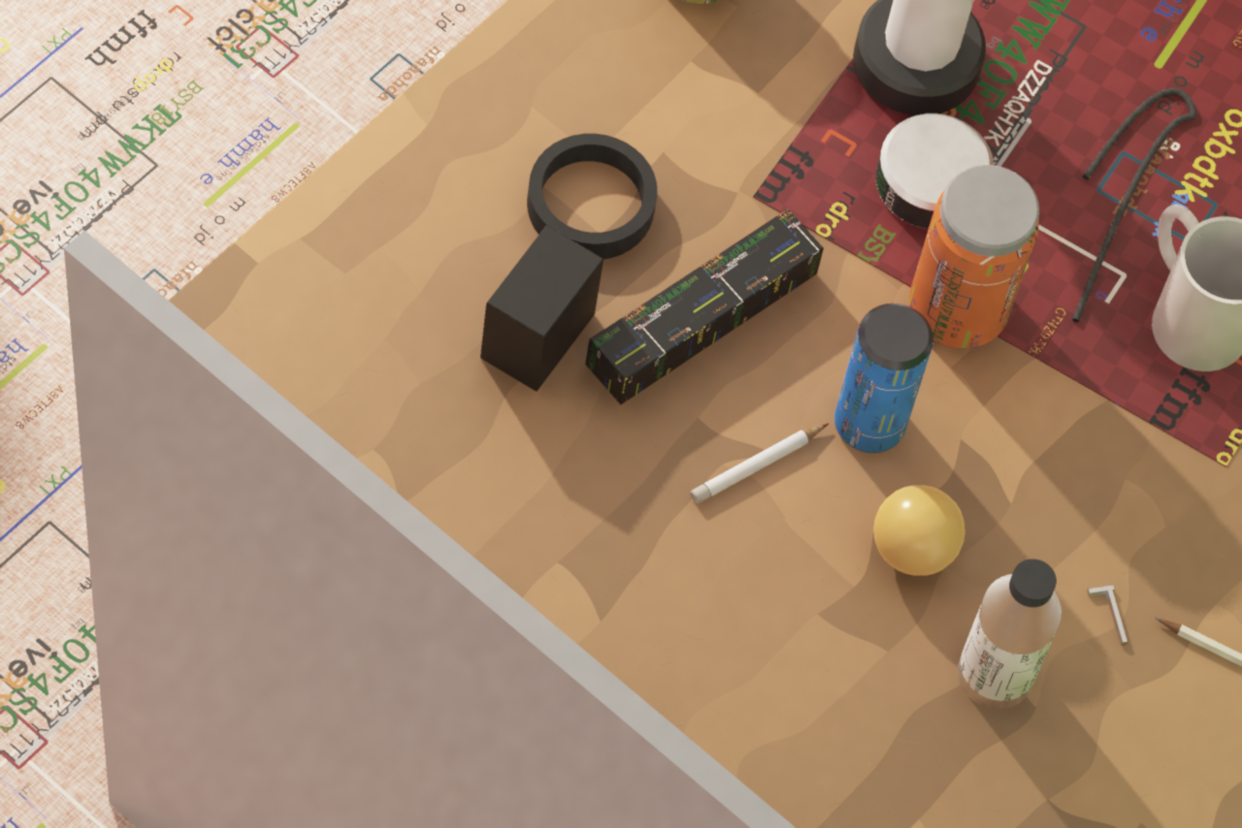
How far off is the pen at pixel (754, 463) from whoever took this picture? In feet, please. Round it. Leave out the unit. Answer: 9
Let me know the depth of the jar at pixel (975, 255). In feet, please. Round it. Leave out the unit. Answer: 9
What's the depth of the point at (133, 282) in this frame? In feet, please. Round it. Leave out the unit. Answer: 9
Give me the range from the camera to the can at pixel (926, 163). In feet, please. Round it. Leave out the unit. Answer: 10
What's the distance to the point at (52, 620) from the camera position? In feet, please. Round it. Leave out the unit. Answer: 12
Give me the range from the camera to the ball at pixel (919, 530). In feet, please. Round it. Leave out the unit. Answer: 9
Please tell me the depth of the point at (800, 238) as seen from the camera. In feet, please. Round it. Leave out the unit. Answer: 9
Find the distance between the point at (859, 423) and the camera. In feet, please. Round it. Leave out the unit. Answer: 9
